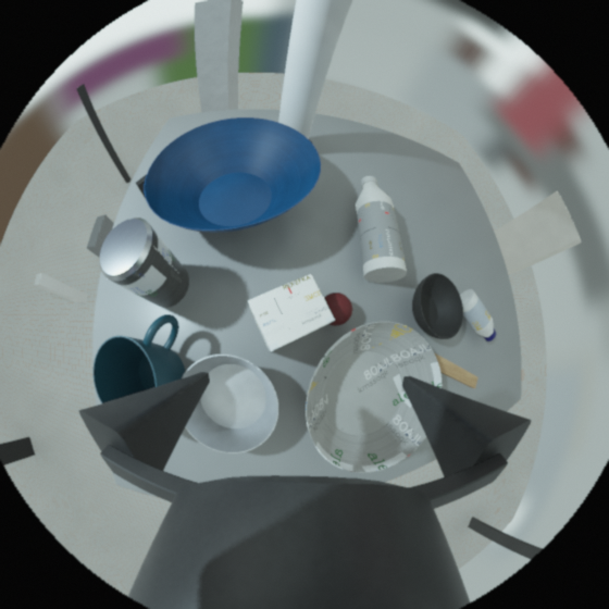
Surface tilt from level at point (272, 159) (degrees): 51°
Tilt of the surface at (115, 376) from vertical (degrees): 3°
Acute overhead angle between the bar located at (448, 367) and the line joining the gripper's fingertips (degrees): 23°
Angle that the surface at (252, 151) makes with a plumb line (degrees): 38°
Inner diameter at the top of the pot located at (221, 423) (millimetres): 108 mm
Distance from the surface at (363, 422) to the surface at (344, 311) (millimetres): 159 mm
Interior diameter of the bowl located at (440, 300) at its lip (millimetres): 100 mm
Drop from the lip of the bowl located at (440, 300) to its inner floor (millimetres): 43 mm
